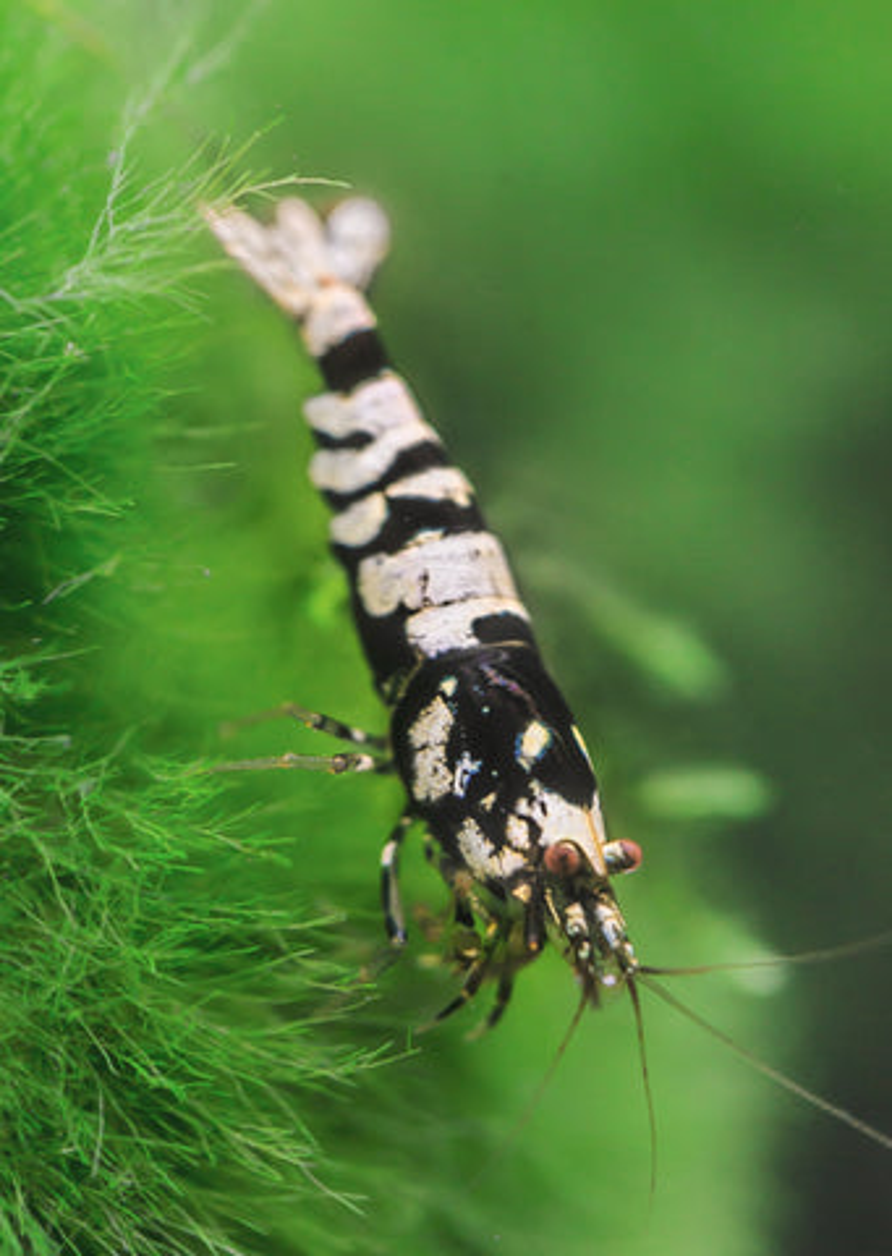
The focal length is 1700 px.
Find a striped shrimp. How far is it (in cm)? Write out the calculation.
Pixel: (443, 639)
Edges: (294, 200), (592, 1000)
Span in pixels = sqrt((592 - 294)^2 + (1000 - 200)^2) = 854 px
Real span ≈ 2.3 cm
Distance = focal length * real span / span in pixels = 1700 * 2.3 / 854 = 4.6 cm
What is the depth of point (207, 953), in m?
0.041
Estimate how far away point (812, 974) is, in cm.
4.7
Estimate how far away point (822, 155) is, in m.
0.048
